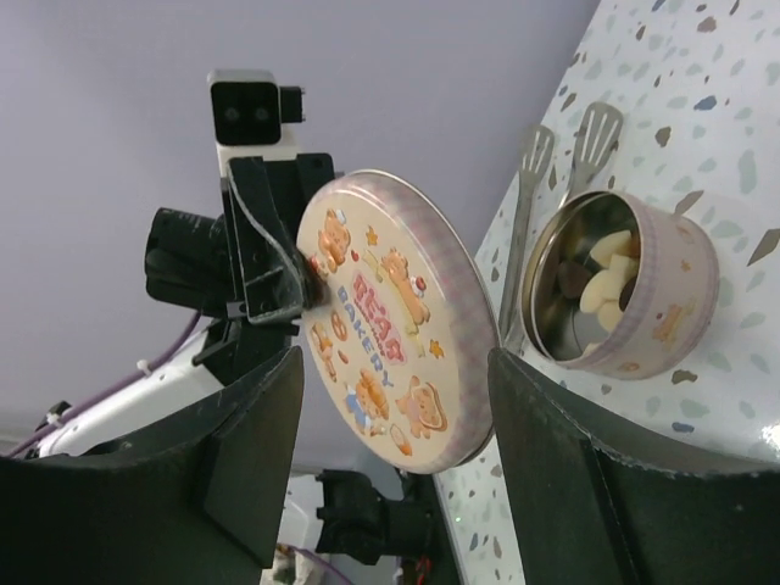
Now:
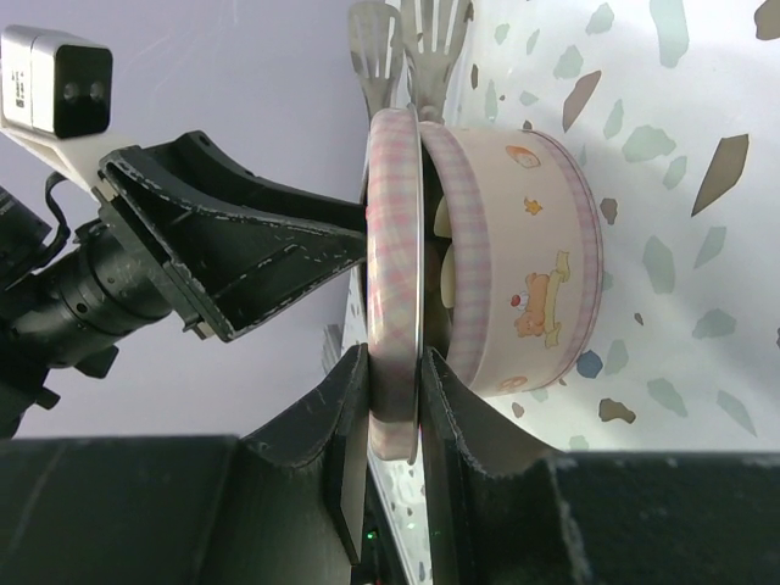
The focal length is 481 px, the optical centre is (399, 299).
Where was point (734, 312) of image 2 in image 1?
[764, 313]
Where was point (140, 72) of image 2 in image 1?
[360, 128]
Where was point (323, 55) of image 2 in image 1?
[481, 148]
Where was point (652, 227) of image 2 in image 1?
[723, 272]
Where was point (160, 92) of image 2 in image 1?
[367, 144]
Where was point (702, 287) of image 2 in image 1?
[748, 301]
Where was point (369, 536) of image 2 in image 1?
[424, 518]
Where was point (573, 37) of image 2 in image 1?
[689, 171]
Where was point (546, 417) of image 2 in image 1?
[630, 390]
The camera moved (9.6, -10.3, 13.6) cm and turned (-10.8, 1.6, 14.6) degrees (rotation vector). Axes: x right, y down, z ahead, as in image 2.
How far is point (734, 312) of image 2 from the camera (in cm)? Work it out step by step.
Match in image 1: (764, 313)
Lens distortion: small
With the camera's turn undone = (764, 313) rotated by (10.8, -1.6, -14.6) degrees = (734, 131)
Disparity in y = 131 - 312 = -181 px
Pixels from centre = 131 - 299 = -168 px
Depth = (focal length * move down - pixels from centre * move ahead) / disparity = (481 * (-10.3) - (-168) * 13.6) / (-181) = (-4954.3 - (-2284.8)) / (-181) = -2669.5 / (-181) = 14.7 cm
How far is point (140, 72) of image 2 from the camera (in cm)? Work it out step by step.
Match in image 1: (360, 128)
Lens distortion: small
With the camera's turn undone = (360, 128) rotated by (10.8, -1.6, -14.6) degrees = (284, 37)
Disparity in x = 284 - 140 = 144 px
Pixels from centre = 284 - 399 = -115 px
Depth = (focal length * move right - pixels from centre * move ahead) / disparity = (481 * 9.6 - (-115) * 13.6) / 144 = (4617.6 - (-1564)) / 144 = 6181.6 / 144 = 42.9 cm
